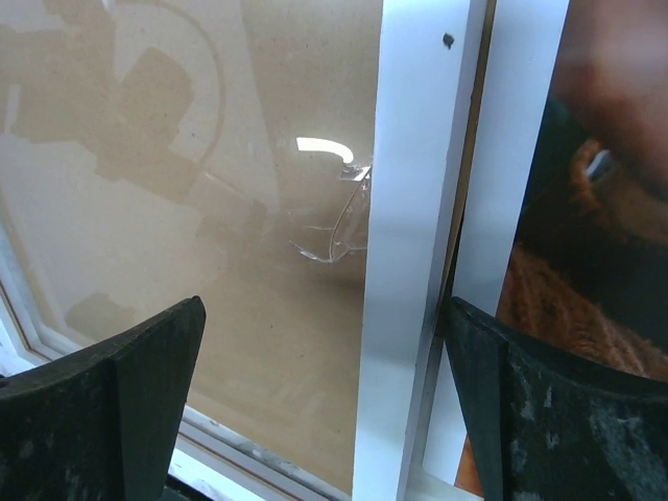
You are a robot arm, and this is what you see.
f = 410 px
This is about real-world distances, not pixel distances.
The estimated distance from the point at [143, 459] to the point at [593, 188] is 0.140 meters.
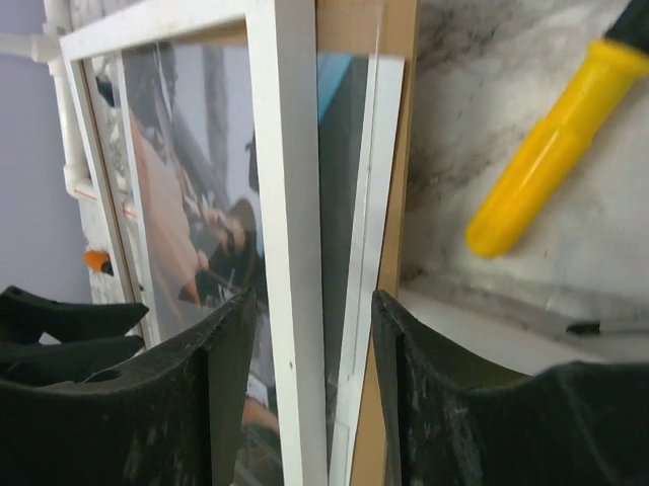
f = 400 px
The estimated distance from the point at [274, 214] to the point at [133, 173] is 0.249 meters.
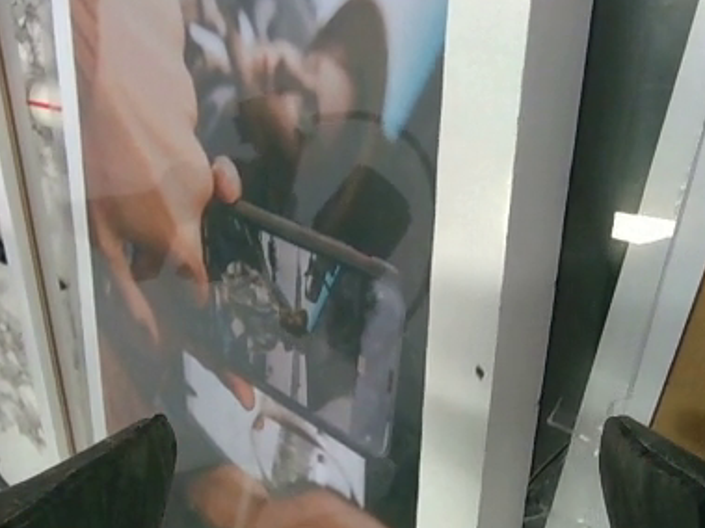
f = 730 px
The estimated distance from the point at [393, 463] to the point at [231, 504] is 0.123 meters.
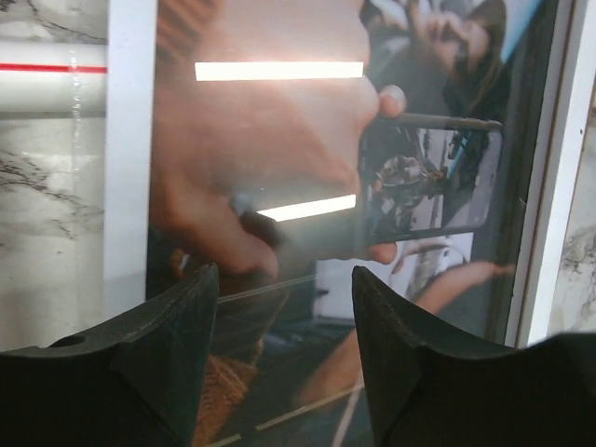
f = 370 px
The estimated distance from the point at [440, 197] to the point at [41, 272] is 0.211 meters.
